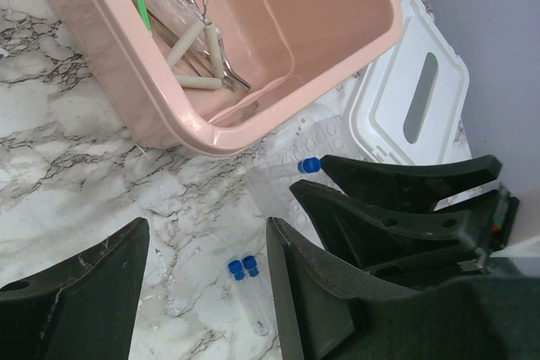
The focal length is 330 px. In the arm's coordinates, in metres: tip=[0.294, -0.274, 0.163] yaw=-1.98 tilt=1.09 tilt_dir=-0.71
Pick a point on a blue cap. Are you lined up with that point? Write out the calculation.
Blue cap: pixel (249, 262)
Spot straight below the gripper: (131, 227)
Gap right in the image ≈ 0.114 m
Gap up in the image ≈ -0.034 m
Image right, in the arm's axes = (cos(yaw), sin(yaw)) = (cos(-1.98), sin(-1.98)) = (-0.398, -0.917)
Image up, in the arm's axes = (-sin(yaw), cos(yaw)) = (0.917, -0.398)
Move = gap right × image right + gap up × image up = 0.114 × (-0.398, -0.917) + (-0.034) × (0.917, -0.398) = (-0.077, -0.091) m
Goal = tip + move = (0.294, -0.274) + (-0.077, -0.091) = (0.217, -0.365) m
Distance to move = √((-0.077)² + (-0.091)²) = 0.119 m
Lined up (within 0.02 m)? 0.119 ≥ 0.02, so no
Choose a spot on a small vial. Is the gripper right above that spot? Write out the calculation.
Small vial: pixel (253, 313)
Spot straight below the gripper: (131, 227)
Gap right in the image ≈ 0.126 m
Gap up in the image ≈ -0.087 m
Image right, in the arm's axes = (cos(yaw), sin(yaw)) = (cos(-1.98), sin(-1.98)) = (-0.398, -0.917)
Image up, in the arm's axes = (-sin(yaw), cos(yaw)) = (0.917, -0.398)
Move = gap right × image right + gap up × image up = 0.126 × (-0.398, -0.917) + (-0.087) × (0.917, -0.398) = (-0.130, -0.081) m
Goal = tip + move = (0.294, -0.274) + (-0.130, -0.081) = (0.164, -0.355) m
Distance to move = √((-0.130)² + (-0.081)²) = 0.153 m
Lined up (within 0.02 m)? 0.153 ≥ 0.02, so no
